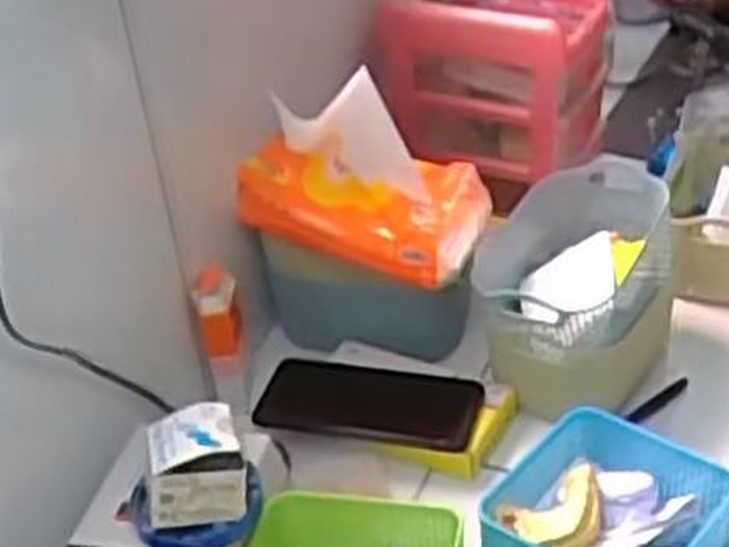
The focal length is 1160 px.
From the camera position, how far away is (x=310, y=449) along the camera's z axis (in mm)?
828

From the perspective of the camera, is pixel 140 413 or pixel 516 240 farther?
pixel 516 240

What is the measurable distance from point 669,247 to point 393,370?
0.239 metres

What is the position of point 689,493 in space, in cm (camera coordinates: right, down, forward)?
(21.7, 14.7, 75.8)

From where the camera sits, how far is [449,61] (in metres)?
1.011

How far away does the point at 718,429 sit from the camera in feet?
2.917

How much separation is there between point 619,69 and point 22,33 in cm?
91.6

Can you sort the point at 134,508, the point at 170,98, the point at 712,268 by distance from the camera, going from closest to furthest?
the point at 134,508 → the point at 170,98 → the point at 712,268

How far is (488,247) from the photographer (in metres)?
0.974

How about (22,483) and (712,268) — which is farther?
(712,268)

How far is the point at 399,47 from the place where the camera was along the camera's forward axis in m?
1.003

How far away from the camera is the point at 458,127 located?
1066mm

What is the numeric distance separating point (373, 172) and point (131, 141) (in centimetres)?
17.0

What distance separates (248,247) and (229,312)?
9.4cm

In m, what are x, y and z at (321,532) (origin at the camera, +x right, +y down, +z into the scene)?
(-0.028, 0.171, 0.769)

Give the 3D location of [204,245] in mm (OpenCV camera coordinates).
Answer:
(-125, -22, 935)

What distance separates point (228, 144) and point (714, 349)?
1.347 feet

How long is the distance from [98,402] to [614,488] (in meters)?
0.340

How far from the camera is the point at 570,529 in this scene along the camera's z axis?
0.731 m

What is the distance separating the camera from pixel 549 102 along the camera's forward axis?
99.8 centimetres

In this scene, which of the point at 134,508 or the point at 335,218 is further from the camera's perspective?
the point at 335,218

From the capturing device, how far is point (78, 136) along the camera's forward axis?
841 mm

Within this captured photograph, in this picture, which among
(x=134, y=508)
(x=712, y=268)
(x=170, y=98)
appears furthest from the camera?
(x=712, y=268)
